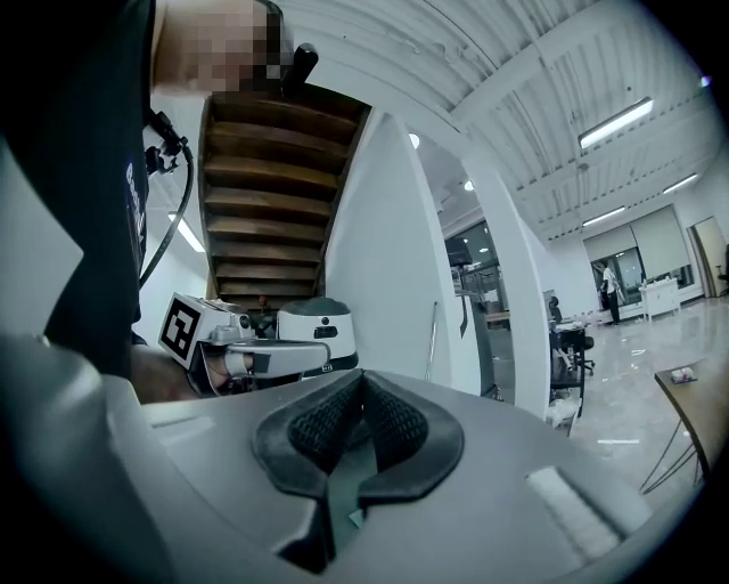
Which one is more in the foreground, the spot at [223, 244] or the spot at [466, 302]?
The spot at [466, 302]
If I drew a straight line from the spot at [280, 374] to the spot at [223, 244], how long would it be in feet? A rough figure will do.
6 ft
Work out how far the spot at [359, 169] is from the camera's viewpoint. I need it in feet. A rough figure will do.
5 ft
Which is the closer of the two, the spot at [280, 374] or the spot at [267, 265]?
The spot at [280, 374]
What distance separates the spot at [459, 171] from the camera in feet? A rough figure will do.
14 ft
